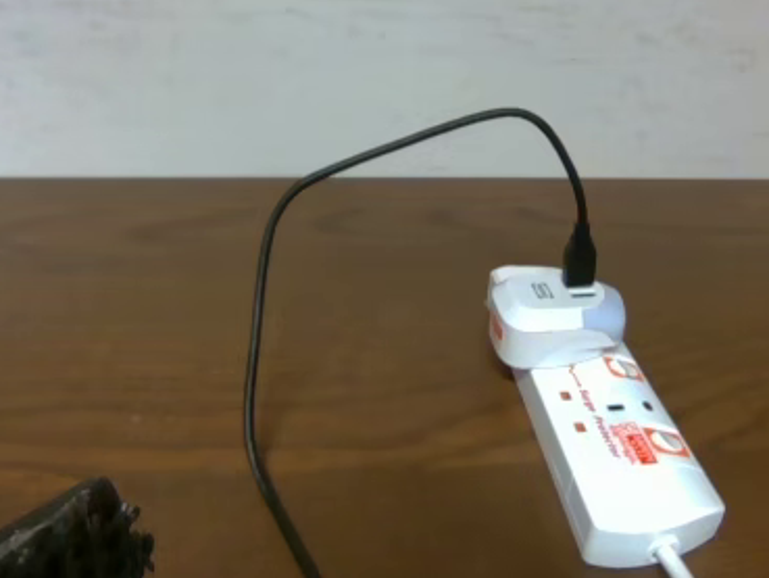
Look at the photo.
is the robot's hand on the left or right of the white plastic socket at x=622, y=453 in this shot?
(1) left (2) right
Answer:
1
For the white plastic socket at x=622, y=453, the stationary target, which direction must the thin black charger at x=255, y=324 be moved horizontally in the image?
(1) left (2) right
Answer:
2
In the image, should the thin black charger at x=255, y=324 move up or down to reach the white plastic socket at x=622, y=453?
(1) down (2) up
Answer:
1
